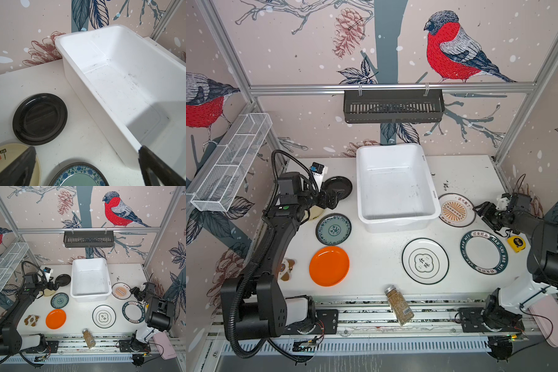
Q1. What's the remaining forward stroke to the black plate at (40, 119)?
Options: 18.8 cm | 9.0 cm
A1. 18.8 cm

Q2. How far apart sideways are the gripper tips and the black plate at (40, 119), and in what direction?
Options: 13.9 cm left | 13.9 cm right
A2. 13.9 cm left

